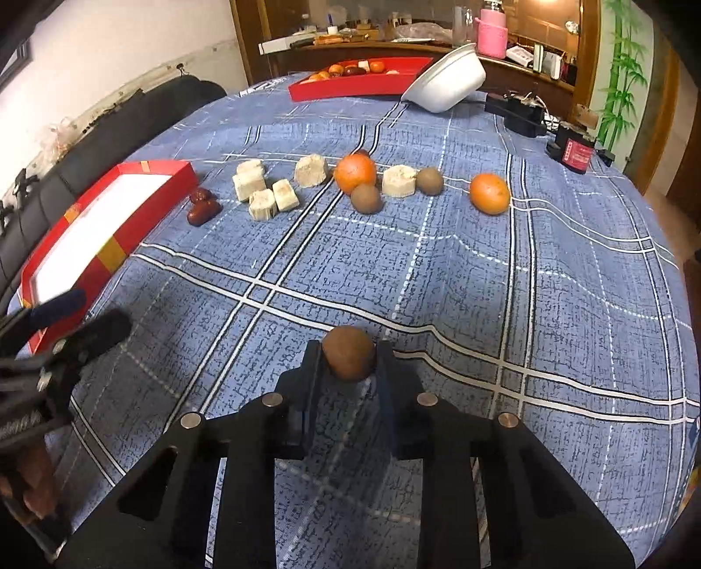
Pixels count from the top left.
(1) nearer the camera? the white bowl or the round brown fruit at <349, 348>
Solution: round brown fruit
(2) Let's figure out how wide the round brown fruit at <349, 348> is. Give it in cm.
Solution: 2.1
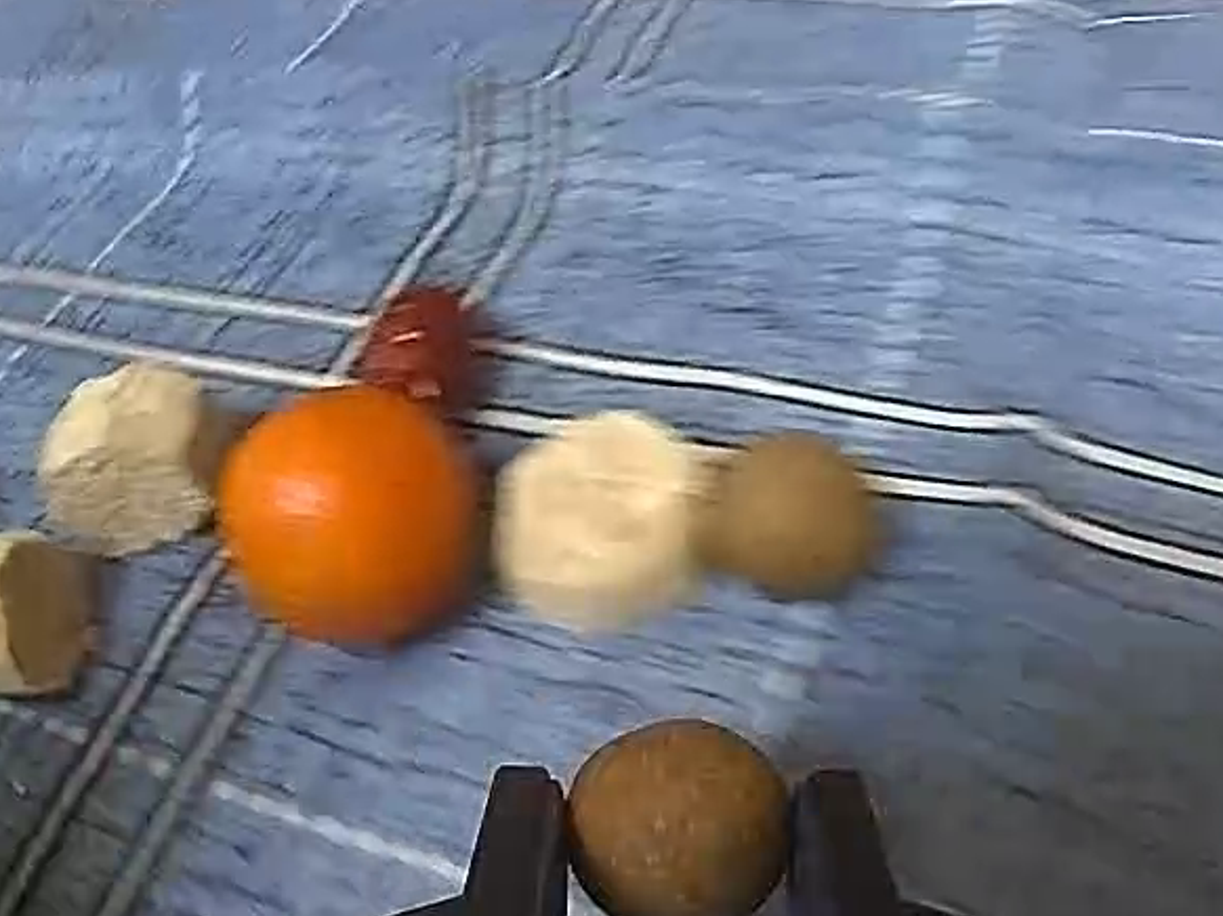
(3) nearer the camera? the small orange at <351, 486> or the brown ball at <679, 818>
Solution: brown ball
(4) Let's figure out how wide the small orange at <351, 486> is. Give it in cm.
Solution: 3.4
